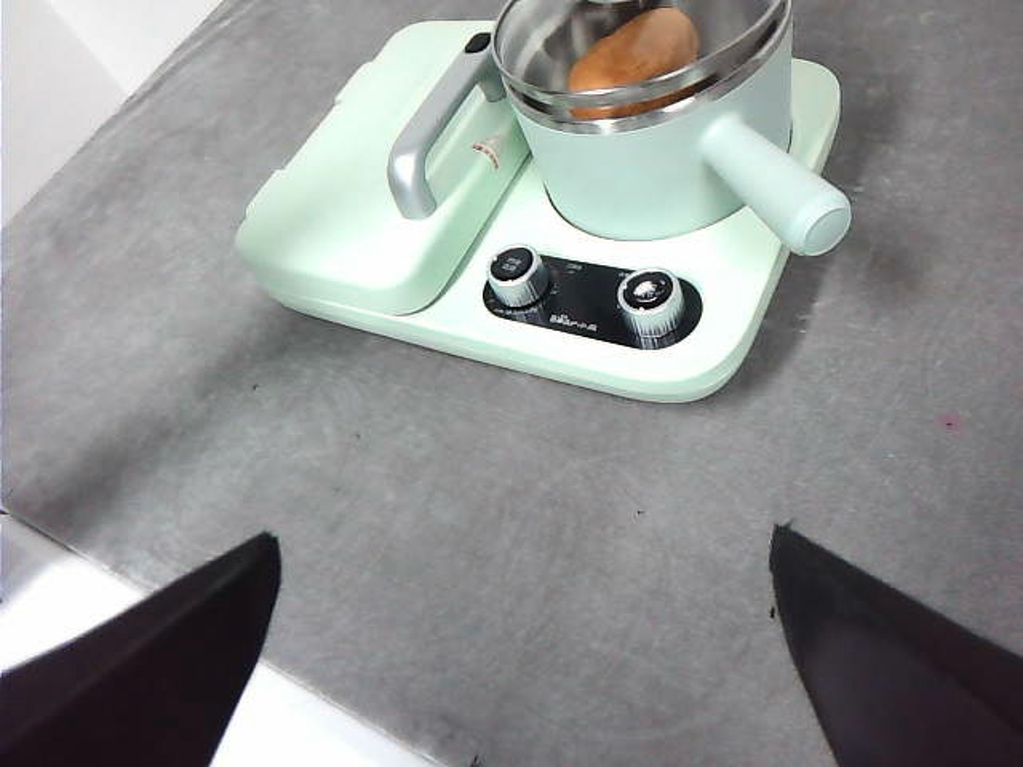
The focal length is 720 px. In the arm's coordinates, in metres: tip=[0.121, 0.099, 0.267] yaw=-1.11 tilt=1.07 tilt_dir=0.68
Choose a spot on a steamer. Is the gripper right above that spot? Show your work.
Steamer: at (640, 160)
Spot straight below the gripper: below the picture
Error right in the picture ≈ 0.013 m
Error up in the picture ≈ 0.266 m
Picture right, in the arm's axes = (cos(yaw), sin(yaw)) = (cos(-1.11), sin(-1.11)) = (0.445, -0.896)
Picture up, in the arm's axes = (-sin(yaw), cos(yaw)) = (0.896, 0.445)
Move = error right × picture right + error up × picture up = 0.013 × (0.445, -0.896) + 0.266 × (0.896, 0.445) = (0.244, 0.107) m
New position = tip + move = (0.121, 0.099) + (0.244, 0.107) = (0.365, 0.206) m
Length of the move = √(0.244² + 0.107²) = 0.266 m
Lined up (within 0.02 m)? 0.266 ≥ 0.02, so no
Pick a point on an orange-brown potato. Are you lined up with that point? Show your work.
Orange-brown potato: at (632, 55)
Spot straight below the gripper: below the picture
Error right in the picture ≈ 0.020 m
Error up in the picture ≈ 0.323 m
Picture right, in the arm's axes = (cos(yaw), sin(yaw)) = (cos(-1.11), sin(-1.11)) = (0.445, -0.896)
Picture up, in the arm's axes = (-sin(yaw), cos(yaw)) = (0.896, 0.445)
Move = error right × picture right + error up × picture up = 0.020 × (0.445, -0.896) + 0.323 × (0.896, 0.445) = (0.298, 0.126) m
New position = tip + move = (0.121, 0.099) + (0.298, 0.126) = (0.419, 0.225) m
Length of the move = √(0.298² + 0.126²) = 0.324 m
Lined up (within 0.02 m)? 0.324 ≥ 0.02, so no
